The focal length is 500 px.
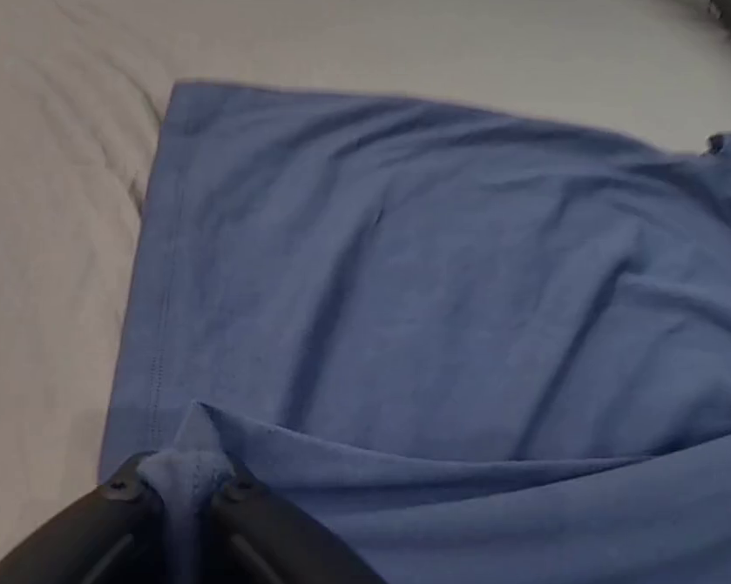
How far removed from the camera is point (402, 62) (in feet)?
1.302

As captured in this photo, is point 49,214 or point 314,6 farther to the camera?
point 314,6

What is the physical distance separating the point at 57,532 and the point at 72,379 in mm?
130

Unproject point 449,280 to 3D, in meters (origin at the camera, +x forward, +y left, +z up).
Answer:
(0.261, -0.044, 0.005)

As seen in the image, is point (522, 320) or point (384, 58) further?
point (384, 58)

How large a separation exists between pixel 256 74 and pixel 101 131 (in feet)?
0.425

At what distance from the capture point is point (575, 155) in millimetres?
369

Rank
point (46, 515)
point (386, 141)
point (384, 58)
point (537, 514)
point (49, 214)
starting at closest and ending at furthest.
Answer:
1. point (46, 515)
2. point (537, 514)
3. point (49, 214)
4. point (386, 141)
5. point (384, 58)

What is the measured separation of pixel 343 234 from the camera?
260 millimetres

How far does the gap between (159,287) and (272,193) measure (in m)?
0.085

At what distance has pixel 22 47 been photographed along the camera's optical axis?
31.2 centimetres

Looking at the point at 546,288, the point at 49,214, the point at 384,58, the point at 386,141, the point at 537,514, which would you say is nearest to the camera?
the point at 537,514

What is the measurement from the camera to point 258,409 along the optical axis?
7.45 inches

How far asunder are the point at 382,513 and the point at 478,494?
0.042 meters

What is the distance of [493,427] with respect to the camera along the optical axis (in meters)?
0.211

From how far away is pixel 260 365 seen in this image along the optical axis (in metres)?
0.201

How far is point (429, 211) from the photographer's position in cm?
29.0

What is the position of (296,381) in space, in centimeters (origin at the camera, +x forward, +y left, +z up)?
(20.2, 2.7, -3.7)

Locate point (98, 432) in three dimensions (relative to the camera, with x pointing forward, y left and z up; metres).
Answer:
(0.168, 0.100, -0.058)

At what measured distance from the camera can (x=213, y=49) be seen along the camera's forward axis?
0.353 meters

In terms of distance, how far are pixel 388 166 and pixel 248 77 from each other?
13.0 centimetres

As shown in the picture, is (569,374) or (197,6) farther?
(197,6)

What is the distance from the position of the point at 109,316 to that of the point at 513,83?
38.9 centimetres
